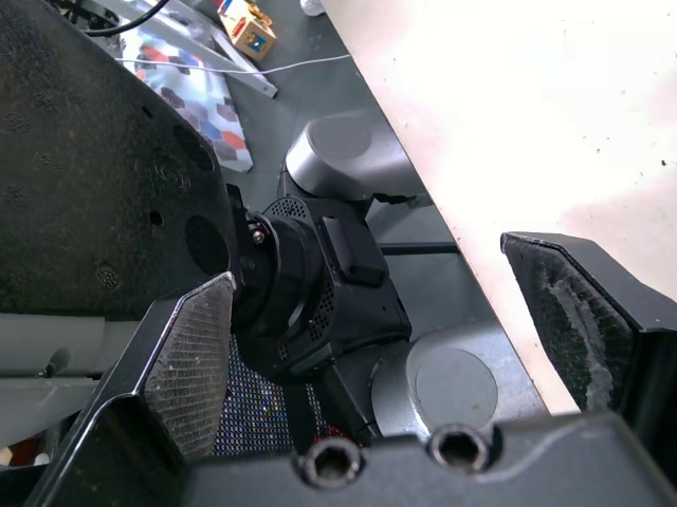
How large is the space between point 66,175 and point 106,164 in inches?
0.60

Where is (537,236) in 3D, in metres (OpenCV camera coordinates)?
(0.046, -0.004, 0.092)

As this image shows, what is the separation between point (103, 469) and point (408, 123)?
18.4cm

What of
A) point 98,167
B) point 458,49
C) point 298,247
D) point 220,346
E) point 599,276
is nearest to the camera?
point 599,276

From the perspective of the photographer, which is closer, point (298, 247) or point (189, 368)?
point (189, 368)

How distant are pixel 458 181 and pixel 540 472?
0.15 meters

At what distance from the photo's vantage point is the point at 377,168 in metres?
0.41

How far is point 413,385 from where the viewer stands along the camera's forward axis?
0.27 meters

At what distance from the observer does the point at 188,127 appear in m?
0.18

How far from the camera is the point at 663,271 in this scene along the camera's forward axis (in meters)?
0.12

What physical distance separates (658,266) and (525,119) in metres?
0.07

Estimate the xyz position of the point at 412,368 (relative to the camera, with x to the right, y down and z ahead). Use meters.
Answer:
(0.052, 0.076, 0.276)

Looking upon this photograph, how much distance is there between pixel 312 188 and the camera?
15.69 inches

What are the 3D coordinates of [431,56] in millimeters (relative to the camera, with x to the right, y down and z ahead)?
(46, -93, 195)

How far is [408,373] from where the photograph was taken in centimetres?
27.2

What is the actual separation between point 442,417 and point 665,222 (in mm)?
183

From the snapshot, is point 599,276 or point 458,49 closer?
point 599,276

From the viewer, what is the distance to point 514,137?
160 millimetres

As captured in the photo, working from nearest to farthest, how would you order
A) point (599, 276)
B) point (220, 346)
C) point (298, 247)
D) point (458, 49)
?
point (599, 276)
point (220, 346)
point (458, 49)
point (298, 247)

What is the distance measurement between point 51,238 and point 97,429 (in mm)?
73

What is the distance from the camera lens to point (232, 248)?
179 mm

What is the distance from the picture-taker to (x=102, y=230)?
4.88 inches

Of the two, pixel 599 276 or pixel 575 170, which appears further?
pixel 575 170
